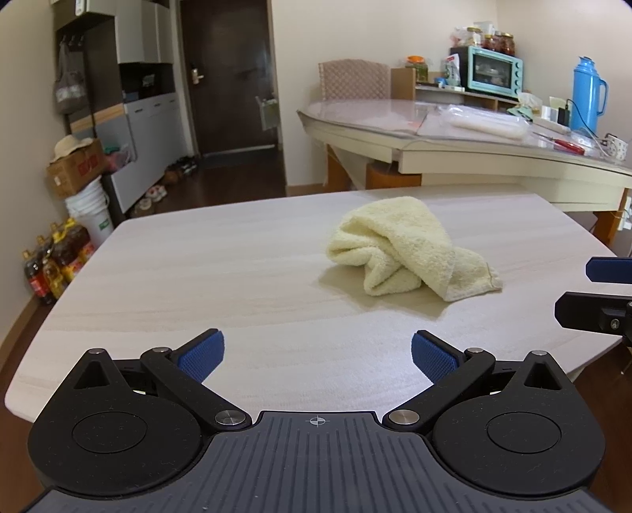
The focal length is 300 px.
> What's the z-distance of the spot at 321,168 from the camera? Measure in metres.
1.99
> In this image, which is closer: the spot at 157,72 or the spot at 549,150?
spot at 549,150
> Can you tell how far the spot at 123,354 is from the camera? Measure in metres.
0.22
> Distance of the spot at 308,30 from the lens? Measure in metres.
1.44
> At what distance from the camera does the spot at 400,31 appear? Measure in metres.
1.43
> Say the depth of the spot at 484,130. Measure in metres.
0.50
